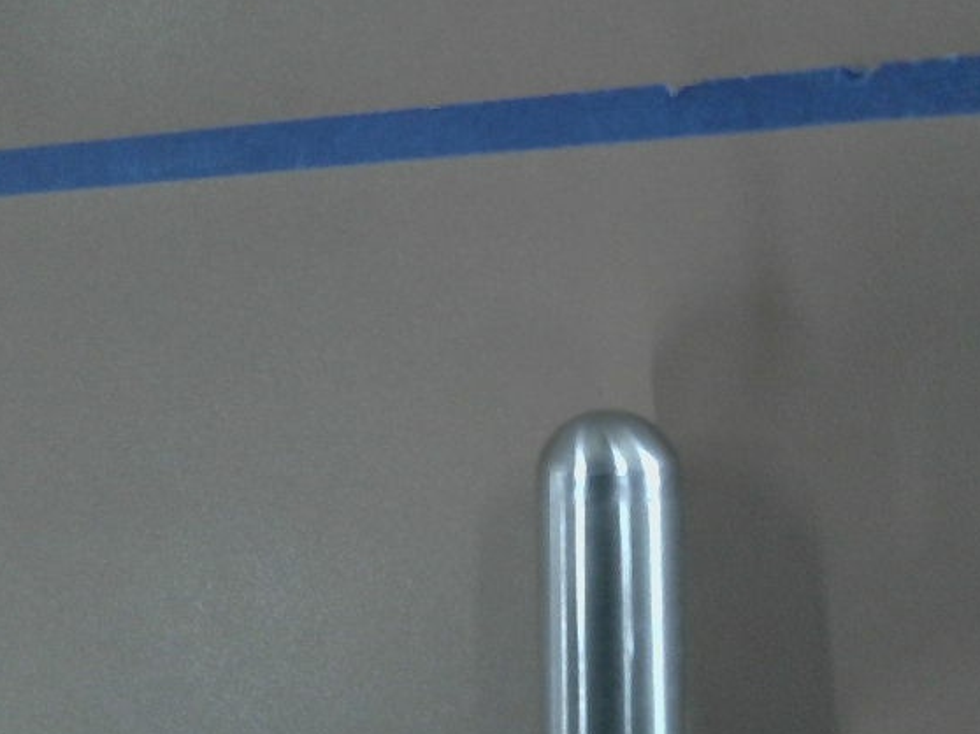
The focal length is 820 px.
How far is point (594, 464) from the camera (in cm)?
14.5
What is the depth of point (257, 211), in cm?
16.9
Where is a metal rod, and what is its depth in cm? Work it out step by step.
Position in the image: (610, 466)
Opposite edges: (546, 606), (678, 605)
Size in the image = √((678 − 546)² + (606 − 605)²) = 132 px
True size ≈ 2.4 cm
Distance = focal length × true size ÷ size in the image = 820 × 2.4 ÷ 132 = 14.9 cm
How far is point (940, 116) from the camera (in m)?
0.142
